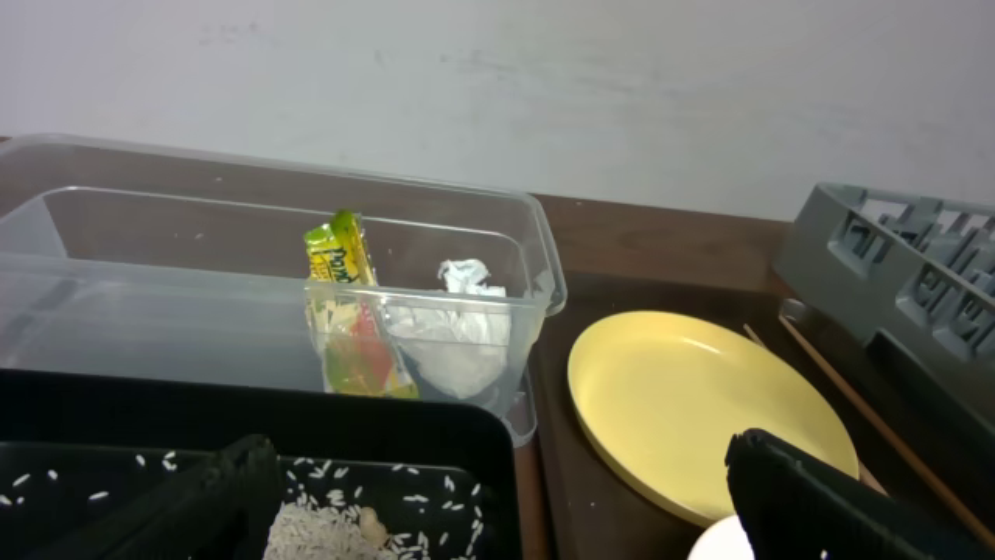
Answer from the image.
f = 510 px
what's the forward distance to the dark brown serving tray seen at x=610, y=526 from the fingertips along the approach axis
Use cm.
approximately 10.9 centimeters
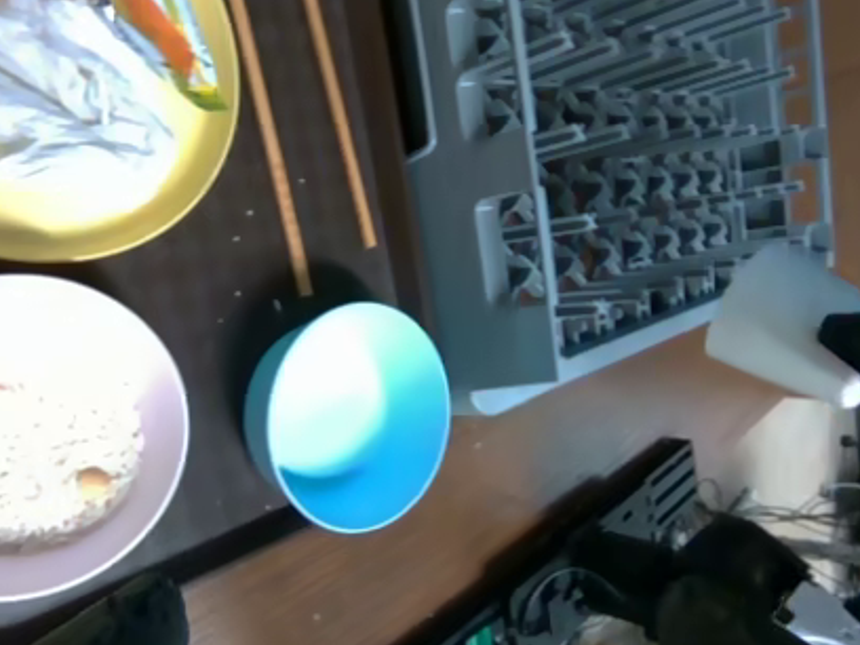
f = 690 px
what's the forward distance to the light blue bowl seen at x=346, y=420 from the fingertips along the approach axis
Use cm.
approximately 27.8 centimeters
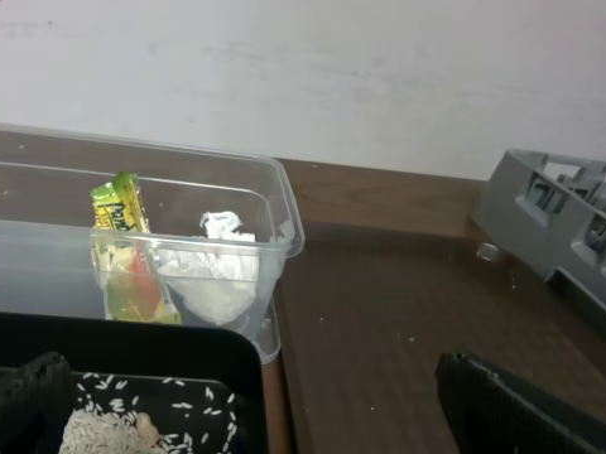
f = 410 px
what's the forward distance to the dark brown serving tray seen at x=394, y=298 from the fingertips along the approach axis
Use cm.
approximately 24.4 centimeters
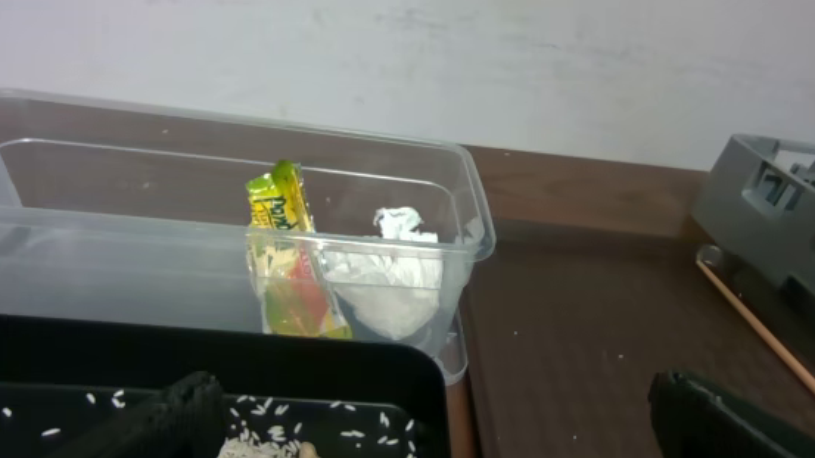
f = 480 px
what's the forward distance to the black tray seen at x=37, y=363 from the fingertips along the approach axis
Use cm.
approximately 11.8 centimeters
